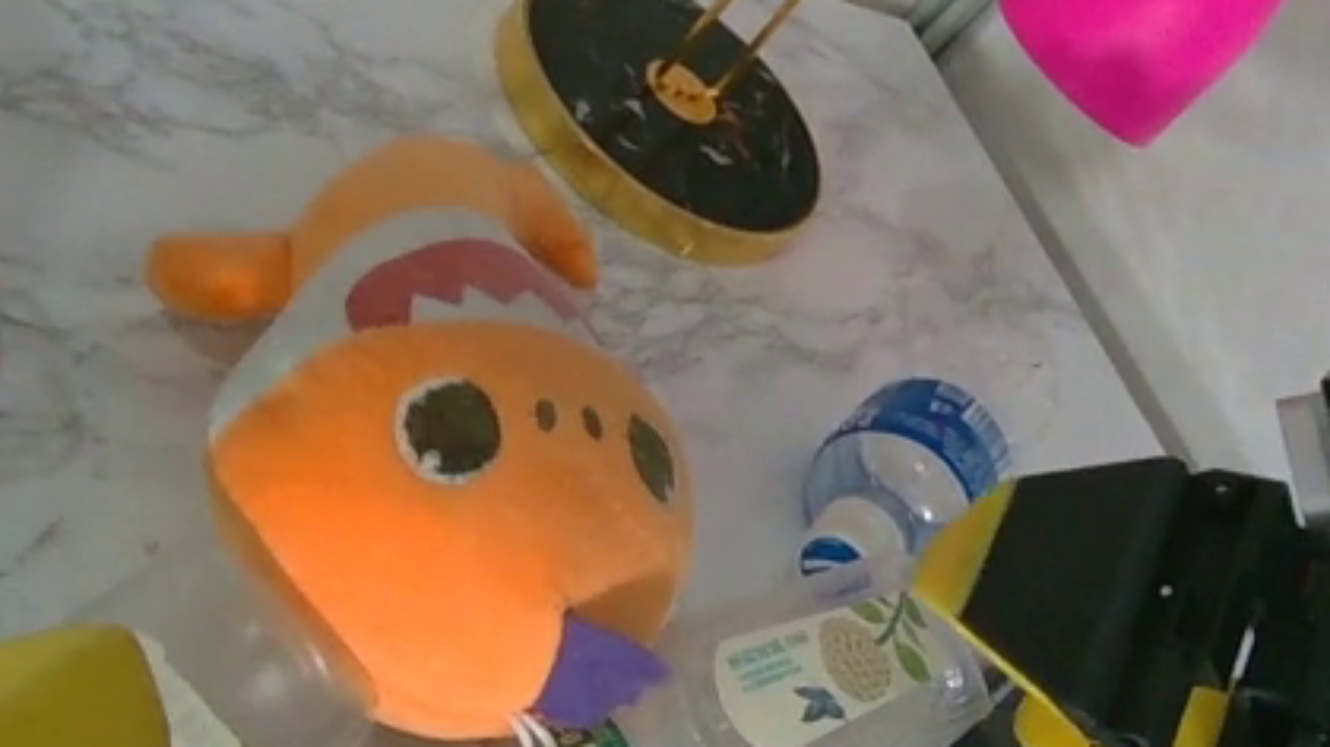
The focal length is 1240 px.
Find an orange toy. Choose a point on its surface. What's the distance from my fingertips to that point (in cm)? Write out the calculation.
Where the fingertips would meet: pixel (780, 701), depth ≈ 9.5 cm
Orange toy: pixel (460, 485), depth ≈ 25.2 cm
Forward = object depth - fingertip depth = 25.2 - 9.5 = 15.7 cm
Right of the fingertips ≈ -6.4 cm
Down from the fingertips ≈ 0.5 cm
Straight-line distance = √(forward² + right² + down²) = √(15.7² + (-6.4)² + 0.5²) = 17.0 cm
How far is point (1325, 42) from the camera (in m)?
0.662
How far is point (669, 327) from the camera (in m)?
0.466
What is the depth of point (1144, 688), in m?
0.245
